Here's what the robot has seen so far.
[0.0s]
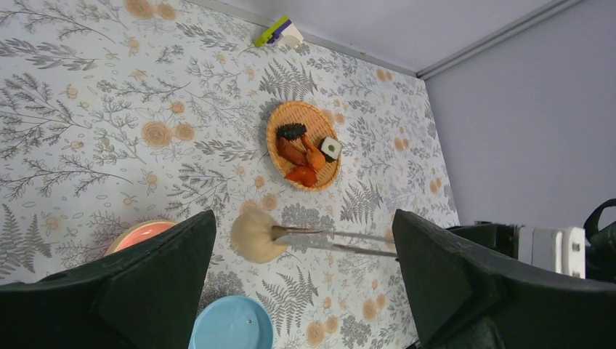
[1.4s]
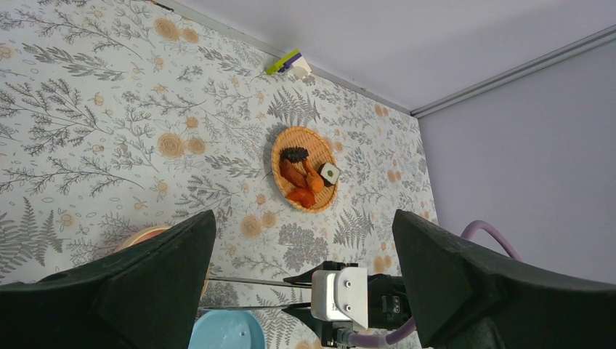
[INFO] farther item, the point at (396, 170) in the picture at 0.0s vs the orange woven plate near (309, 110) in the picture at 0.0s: the point at (396, 170) in the picture at 0.0s
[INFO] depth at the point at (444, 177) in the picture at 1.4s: 1053 millimetres
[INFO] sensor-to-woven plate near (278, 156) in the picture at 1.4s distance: 590 millimetres
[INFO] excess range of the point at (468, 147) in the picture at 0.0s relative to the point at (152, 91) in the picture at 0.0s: 518 millimetres
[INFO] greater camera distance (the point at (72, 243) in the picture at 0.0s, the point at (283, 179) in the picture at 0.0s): the point at (283, 179) in the picture at 0.0s
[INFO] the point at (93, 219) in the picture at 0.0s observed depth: 371 millimetres
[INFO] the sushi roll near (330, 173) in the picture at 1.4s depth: 655 millimetres
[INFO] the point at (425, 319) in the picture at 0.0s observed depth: 109 millimetres
